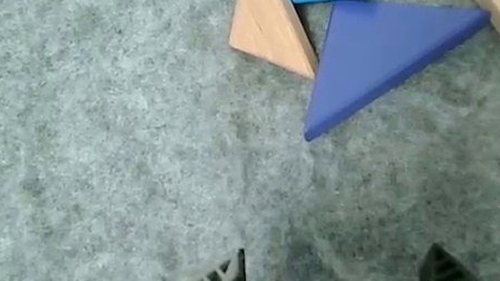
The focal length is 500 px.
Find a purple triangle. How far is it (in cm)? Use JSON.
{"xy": [383, 45], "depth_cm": 14.0}
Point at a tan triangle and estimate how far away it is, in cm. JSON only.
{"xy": [268, 18], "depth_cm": 14.6}
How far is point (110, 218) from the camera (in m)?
0.152
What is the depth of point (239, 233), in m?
0.141
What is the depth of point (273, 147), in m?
0.145
